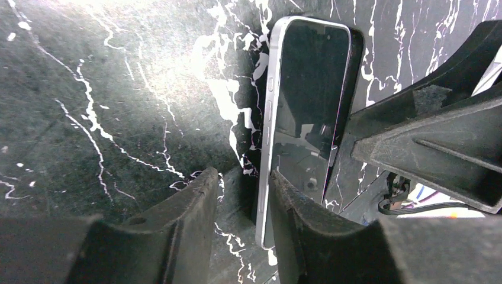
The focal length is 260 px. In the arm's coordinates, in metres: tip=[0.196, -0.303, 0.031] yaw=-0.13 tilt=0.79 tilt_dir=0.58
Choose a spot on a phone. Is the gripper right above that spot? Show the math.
Phone: pixel (316, 47)
Where the gripper would land: (228, 165)
Error right in the picture ≈ 0.047 m
Error up in the picture ≈ 0.070 m
Picture right, in the arm's axes = (cos(yaw), sin(yaw)) = (cos(-0.13), sin(-0.13)) = (0.992, -0.130)
Picture up, in the arm's axes = (-sin(yaw), cos(yaw)) = (0.130, 0.992)
Move = error right * picture right + error up * picture up = 0.047 * (0.992, -0.130) + 0.070 * (0.130, 0.992) = (0.056, 0.063) m
New position = tip + move = (0.196, -0.303) + (0.056, 0.063) = (0.252, -0.240) m
Distance to move = sqrt(0.056^2 + 0.063^2) = 0.084 m
Lined up (within 0.02 m)? 0.084 >= 0.02, so no
